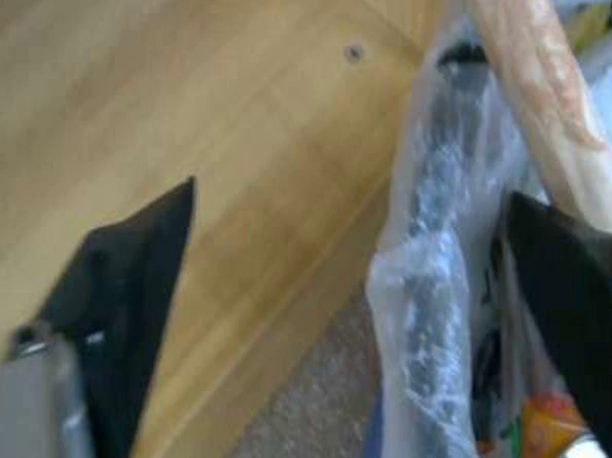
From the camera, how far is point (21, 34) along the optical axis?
398 millimetres

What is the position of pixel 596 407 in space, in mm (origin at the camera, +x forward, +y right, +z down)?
(102, 59, 27)

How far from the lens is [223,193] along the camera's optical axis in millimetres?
329

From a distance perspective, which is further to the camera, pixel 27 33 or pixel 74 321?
pixel 27 33

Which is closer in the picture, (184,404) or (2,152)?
(184,404)

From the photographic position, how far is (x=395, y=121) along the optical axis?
0.34 metres

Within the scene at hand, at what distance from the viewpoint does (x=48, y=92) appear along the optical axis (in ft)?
1.23

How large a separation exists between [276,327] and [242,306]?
0.02 m

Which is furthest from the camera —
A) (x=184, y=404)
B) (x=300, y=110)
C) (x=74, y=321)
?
(x=300, y=110)

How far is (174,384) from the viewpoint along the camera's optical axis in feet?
0.94

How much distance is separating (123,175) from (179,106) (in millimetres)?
53

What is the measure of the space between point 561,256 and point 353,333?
275 mm

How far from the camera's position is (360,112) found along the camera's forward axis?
1.124ft

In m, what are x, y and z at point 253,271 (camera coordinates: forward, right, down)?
(0.308, -0.032, 0.019)

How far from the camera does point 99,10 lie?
1.311 ft

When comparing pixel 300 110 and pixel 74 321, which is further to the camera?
pixel 300 110

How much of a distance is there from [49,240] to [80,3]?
16.3 centimetres

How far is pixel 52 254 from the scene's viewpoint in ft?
1.06

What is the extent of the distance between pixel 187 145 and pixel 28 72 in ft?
0.48

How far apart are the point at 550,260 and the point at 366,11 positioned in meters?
0.29

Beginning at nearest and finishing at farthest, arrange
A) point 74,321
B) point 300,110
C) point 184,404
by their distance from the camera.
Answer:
point 74,321
point 184,404
point 300,110

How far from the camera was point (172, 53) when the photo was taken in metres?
0.38

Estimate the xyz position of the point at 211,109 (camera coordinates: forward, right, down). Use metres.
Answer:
(0.354, -0.067, -0.063)
